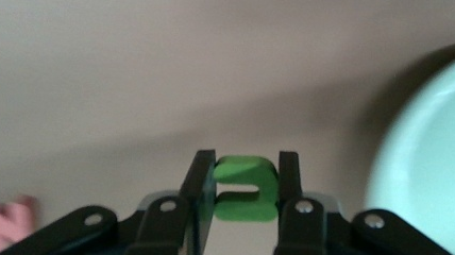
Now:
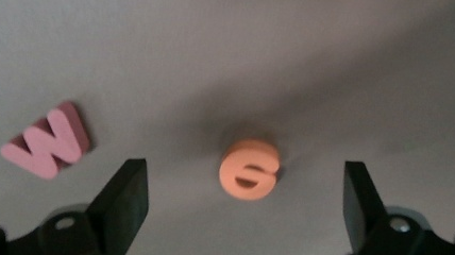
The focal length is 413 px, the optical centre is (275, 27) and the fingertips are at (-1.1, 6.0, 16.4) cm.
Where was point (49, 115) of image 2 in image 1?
[10, 206]
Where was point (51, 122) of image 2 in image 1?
[9, 211]
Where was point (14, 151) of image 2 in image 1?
out of view
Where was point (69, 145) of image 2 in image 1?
[18, 230]
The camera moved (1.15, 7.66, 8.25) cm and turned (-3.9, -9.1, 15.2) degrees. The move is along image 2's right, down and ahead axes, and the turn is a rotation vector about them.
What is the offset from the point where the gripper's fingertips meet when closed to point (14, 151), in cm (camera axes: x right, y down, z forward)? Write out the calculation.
In image 1: out of view, so can't triangulate
Depth ≈ 17.8 cm
Right of the camera ≈ -11.4 cm
Down from the camera ≈ 5.4 cm
Offset = (right, down, depth) − fingertips = (-11.4, 5.4, 17.8) − (-1.1, 6.0, 16.4) = (-10.3, -0.6, 1.4) cm
Between the fingers? no
